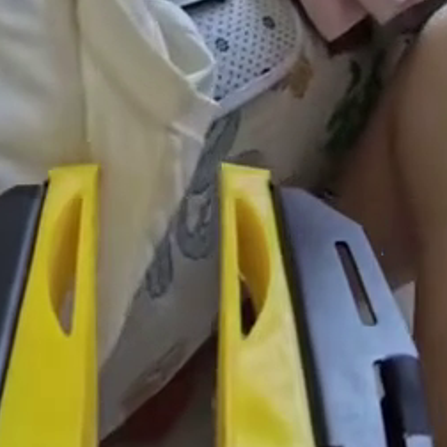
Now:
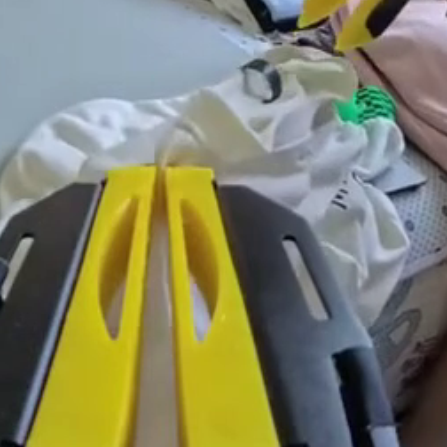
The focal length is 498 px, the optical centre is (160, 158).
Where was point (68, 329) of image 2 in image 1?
moved
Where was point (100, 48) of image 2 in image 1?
out of view
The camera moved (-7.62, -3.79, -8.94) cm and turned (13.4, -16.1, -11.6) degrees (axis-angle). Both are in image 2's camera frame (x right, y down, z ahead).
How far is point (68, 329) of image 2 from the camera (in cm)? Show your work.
In image 1: it moved, so can't triangulate
Estimated depth ≈ 8.0 cm
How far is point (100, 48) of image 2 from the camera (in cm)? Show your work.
In image 1: out of view, so can't triangulate
Estimated depth ≈ 60.3 cm
